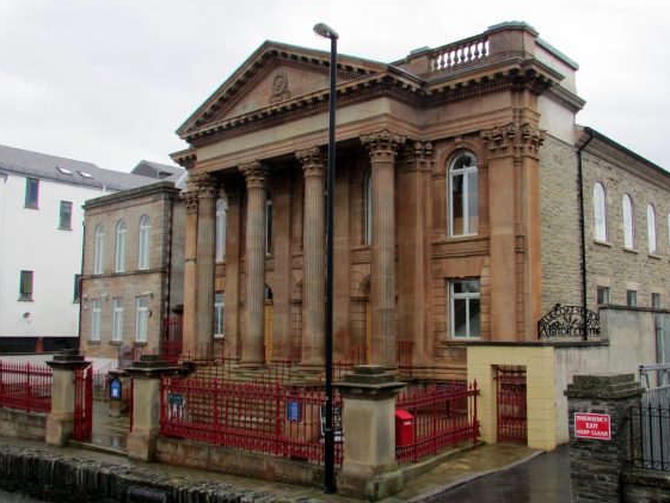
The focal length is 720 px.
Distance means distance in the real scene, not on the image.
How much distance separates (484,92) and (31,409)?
16167 mm

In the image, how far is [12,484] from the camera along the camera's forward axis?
46.2 ft

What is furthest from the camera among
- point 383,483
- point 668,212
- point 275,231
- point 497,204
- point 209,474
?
point 668,212

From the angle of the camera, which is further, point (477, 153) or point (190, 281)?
point (190, 281)

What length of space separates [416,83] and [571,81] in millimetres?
5985

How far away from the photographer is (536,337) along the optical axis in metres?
20.6

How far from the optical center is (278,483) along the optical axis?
13.5m

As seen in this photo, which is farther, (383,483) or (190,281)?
(190,281)

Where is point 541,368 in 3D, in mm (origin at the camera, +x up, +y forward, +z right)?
(-2560, 15656, 4518)

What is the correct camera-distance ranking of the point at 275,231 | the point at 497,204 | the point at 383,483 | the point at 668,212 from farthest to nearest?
the point at 668,212, the point at 275,231, the point at 497,204, the point at 383,483

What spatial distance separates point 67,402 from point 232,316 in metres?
10.4

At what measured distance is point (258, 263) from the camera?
26.0 metres

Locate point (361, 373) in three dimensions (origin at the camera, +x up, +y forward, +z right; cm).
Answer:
(-212, 1257, 46)

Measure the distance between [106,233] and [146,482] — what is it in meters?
29.4

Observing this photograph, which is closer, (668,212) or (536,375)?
(536,375)

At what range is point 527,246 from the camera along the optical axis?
2074 centimetres

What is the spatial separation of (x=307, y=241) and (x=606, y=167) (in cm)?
1160

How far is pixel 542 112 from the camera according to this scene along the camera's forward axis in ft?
73.4

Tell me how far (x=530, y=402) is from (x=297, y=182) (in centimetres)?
1411

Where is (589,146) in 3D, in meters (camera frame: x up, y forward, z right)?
(3.67, 24.90, 8.87)

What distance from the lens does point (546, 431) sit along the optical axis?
50.5 ft

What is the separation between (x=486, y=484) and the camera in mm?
12785

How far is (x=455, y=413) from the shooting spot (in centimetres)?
1553
